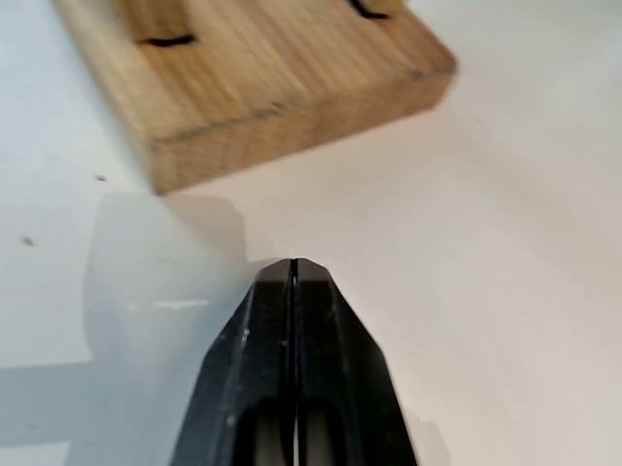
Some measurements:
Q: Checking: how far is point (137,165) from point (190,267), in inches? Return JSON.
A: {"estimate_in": 1.6}
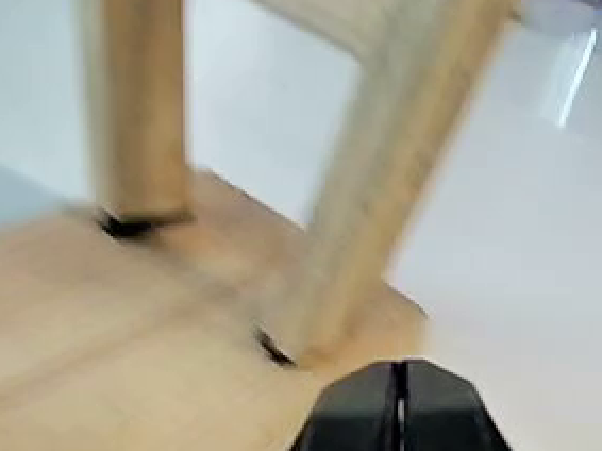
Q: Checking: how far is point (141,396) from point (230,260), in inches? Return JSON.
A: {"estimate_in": 3.2}
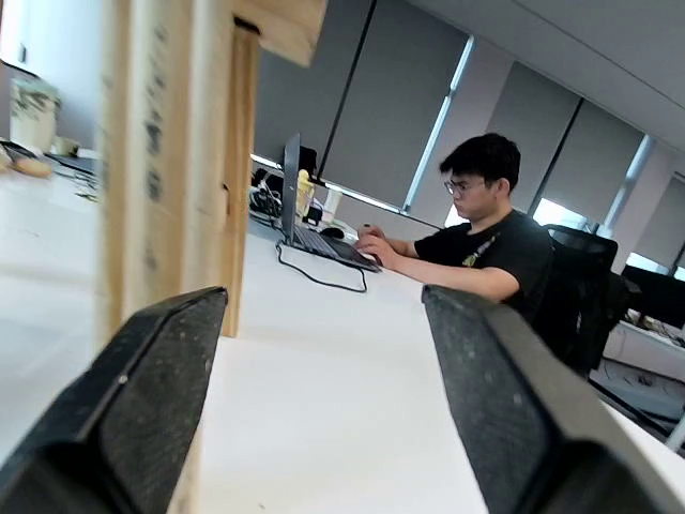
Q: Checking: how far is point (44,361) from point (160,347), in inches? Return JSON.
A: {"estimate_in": 6.4}
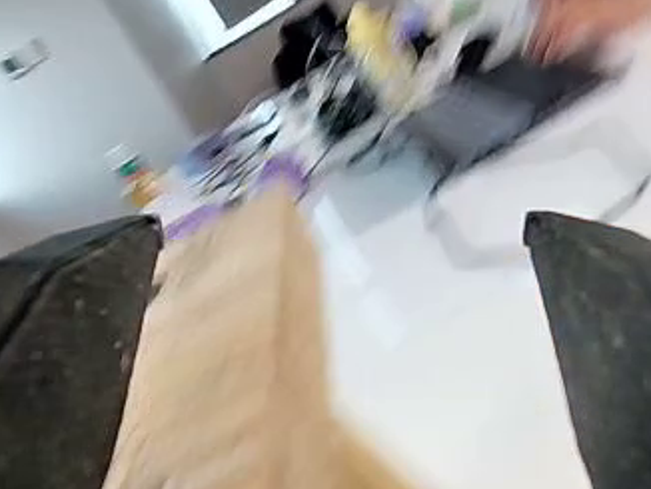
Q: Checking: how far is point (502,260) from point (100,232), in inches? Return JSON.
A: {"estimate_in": 17.7}
